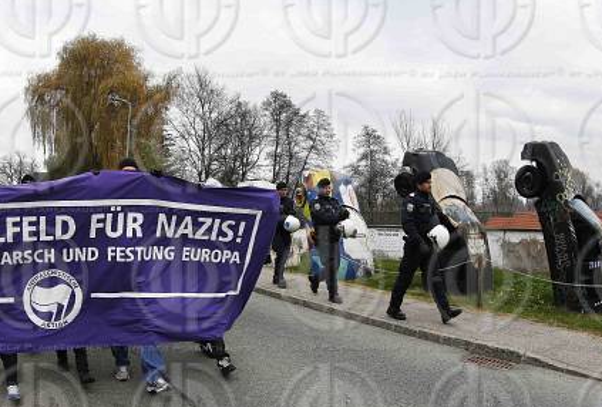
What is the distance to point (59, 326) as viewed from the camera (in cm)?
535

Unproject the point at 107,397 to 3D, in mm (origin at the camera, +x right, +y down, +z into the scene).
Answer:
(-1697, 1703, 5644)

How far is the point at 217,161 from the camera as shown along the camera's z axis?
5544cm

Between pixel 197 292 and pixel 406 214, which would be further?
pixel 406 214

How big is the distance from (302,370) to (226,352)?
0.87m

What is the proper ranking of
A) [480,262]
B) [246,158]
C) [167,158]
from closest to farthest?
1. [480,262]
2. [167,158]
3. [246,158]

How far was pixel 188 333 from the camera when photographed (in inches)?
221

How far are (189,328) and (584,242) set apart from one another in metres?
7.08

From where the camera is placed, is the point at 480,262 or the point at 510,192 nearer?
the point at 480,262

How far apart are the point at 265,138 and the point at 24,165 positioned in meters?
24.5

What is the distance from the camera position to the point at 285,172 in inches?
2288

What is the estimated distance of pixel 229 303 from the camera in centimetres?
586

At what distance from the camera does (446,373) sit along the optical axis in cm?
661

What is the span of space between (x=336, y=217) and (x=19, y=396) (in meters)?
5.95

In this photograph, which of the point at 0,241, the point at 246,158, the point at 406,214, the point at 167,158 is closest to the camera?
the point at 0,241

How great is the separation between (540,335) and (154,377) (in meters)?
5.01

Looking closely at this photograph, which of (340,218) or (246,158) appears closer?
(340,218)

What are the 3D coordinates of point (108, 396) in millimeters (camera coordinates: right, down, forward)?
(-1697, 1703, 5687)

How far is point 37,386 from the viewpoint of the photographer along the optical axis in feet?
19.5

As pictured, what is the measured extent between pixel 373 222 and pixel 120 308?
42760 millimetres

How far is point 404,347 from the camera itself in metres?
7.85

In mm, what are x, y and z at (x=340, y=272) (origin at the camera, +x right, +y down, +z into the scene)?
(929, 1627, 15591)

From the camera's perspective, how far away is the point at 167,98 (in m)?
41.0
